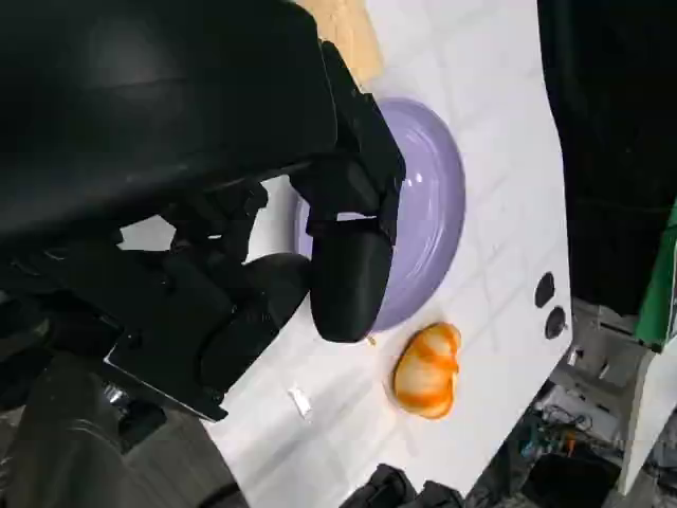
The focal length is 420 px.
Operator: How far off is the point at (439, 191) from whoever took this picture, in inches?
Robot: 16.1
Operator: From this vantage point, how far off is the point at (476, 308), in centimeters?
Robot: 52.0
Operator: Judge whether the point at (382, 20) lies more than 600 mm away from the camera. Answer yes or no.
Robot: no
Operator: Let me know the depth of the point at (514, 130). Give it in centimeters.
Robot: 48.9
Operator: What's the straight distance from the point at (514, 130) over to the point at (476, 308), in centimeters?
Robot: 21.9
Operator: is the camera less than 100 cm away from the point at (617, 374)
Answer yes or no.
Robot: no
